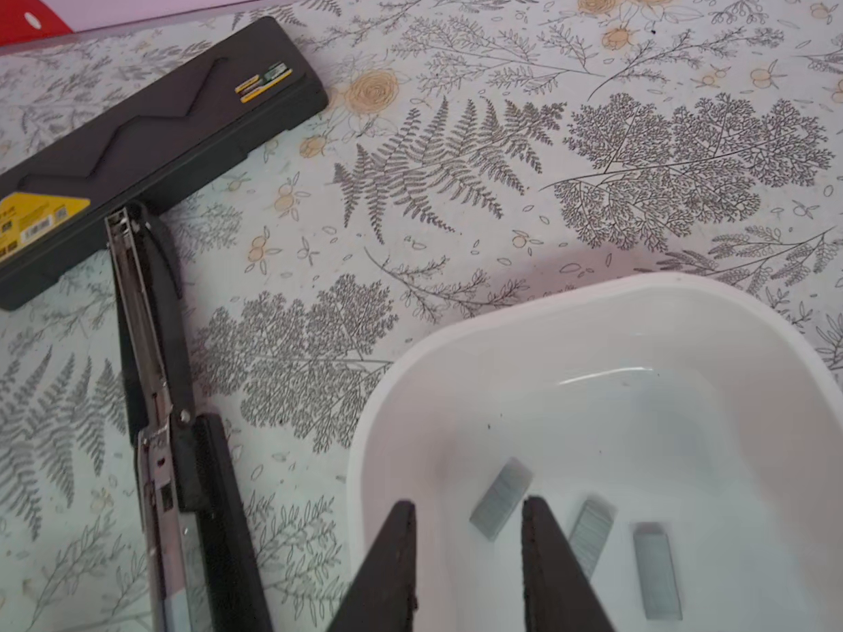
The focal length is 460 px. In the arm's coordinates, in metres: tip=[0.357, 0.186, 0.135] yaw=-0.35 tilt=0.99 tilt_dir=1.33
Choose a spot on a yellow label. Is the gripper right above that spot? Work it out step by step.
Yellow label: pixel (3, 229)
Spot straight below the gripper: (512, 534)
Offset right in the image ≈ -0.315 m
Offset up in the image ≈ 0.163 m
Image right, in the arm's axes = (cos(yaw), sin(yaw)) = (cos(-0.35), sin(-0.35)) = (0.939, -0.343)
Image up, in the arm's axes = (-sin(yaw), cos(yaw)) = (0.343, 0.939)
Move = offset right × image right + offset up × image up = -0.315 × (0.939, -0.343) + 0.163 × (0.343, 0.939) = (-0.240, 0.261) m
New position = tip + move = (0.357, 0.186) + (-0.240, 0.261) = (0.117, 0.447) m
Length of the move = √((-0.240)² + 0.261²) = 0.355 m
Lined up (within 0.02 m)? 0.355 ≥ 0.02, so no
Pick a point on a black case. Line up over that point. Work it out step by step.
Black case: pixel (243, 93)
Spot straight below the gripper: (512, 534)
Offset right in the image ≈ -0.168 m
Offset up in the image ≈ 0.248 m
Image right, in the arm's axes = (cos(yaw), sin(yaw)) = (cos(-0.35), sin(-0.35)) = (0.939, -0.343)
Image up, in the arm's axes = (-sin(yaw), cos(yaw)) = (0.343, 0.939)
Move = offset right × image right + offset up × image up = -0.168 × (0.939, -0.343) + 0.248 × (0.343, 0.939) = (-0.073, 0.290) m
New position = tip + move = (0.357, 0.186) + (-0.073, 0.290) = (0.284, 0.476) m
Length of the move = √((-0.073)² + 0.290²) = 0.299 m
Lined up before moving (within 0.02 m)? 0.299 ≥ 0.02, so no
